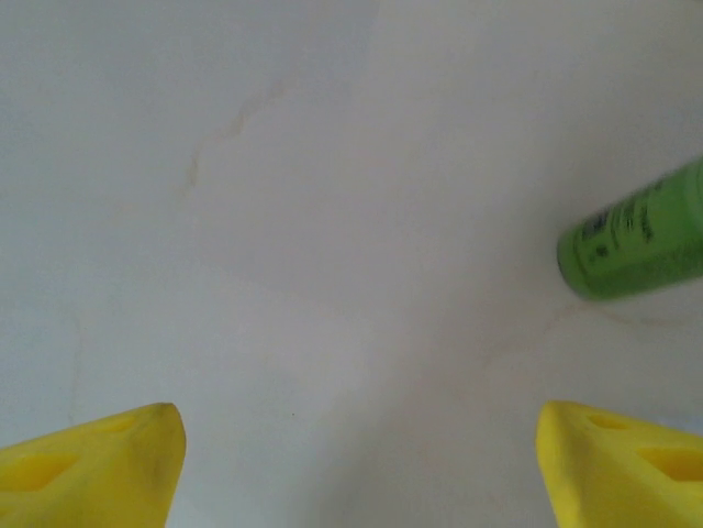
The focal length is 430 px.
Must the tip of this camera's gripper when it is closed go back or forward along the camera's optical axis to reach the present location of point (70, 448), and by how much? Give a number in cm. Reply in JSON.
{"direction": "back", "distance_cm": 2.2}

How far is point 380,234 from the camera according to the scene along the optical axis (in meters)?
0.232

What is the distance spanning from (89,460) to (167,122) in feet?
0.653

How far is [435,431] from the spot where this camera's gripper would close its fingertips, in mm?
129

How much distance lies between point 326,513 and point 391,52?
0.845 ft

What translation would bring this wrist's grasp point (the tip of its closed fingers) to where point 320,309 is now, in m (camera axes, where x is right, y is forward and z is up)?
(-0.017, 0.121, 0.012)

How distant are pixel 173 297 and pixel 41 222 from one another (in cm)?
7.1

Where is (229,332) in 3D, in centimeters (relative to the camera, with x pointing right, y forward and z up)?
(-5.8, 20.3, -3.3)

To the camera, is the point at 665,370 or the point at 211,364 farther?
the point at 665,370

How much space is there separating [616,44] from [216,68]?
281mm

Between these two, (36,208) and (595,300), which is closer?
(36,208)

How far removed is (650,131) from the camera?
11.46 inches

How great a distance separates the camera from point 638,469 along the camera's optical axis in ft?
0.205

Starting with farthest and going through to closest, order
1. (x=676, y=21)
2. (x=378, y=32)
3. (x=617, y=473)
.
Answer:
(x=676, y=21) → (x=378, y=32) → (x=617, y=473)

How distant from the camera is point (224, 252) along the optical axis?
21.3 cm

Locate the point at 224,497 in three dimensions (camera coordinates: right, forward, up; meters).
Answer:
(-0.055, 0.184, -0.101)

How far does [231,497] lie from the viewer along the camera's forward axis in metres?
0.185

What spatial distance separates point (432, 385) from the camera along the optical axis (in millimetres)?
214

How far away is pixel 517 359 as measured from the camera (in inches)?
8.91

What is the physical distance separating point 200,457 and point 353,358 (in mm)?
80

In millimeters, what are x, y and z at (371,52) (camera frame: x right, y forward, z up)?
(12, 266, 130)

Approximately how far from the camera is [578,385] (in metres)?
0.228

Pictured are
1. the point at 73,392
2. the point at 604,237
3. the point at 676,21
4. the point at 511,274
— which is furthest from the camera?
the point at 676,21

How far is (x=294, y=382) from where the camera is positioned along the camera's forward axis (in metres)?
0.203

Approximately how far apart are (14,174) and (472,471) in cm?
26.2

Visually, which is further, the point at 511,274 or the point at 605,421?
the point at 511,274

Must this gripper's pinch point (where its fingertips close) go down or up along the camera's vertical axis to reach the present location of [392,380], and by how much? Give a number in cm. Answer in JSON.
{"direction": "down", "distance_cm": 2.2}
